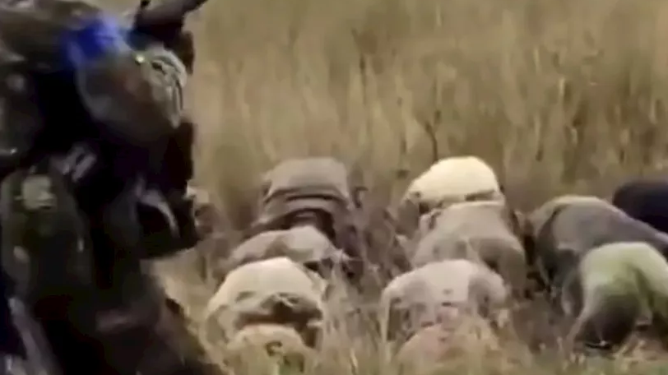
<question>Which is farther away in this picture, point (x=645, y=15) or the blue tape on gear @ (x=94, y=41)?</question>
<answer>Point (x=645, y=15).</answer>
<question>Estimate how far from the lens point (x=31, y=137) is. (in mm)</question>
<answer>~3719 mm.</answer>
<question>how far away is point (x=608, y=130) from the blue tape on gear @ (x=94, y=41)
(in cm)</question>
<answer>~143.1 cm.</answer>
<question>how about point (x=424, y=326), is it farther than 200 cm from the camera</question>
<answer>Yes.</answer>
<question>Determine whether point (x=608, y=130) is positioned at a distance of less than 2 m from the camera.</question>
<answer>No.</answer>
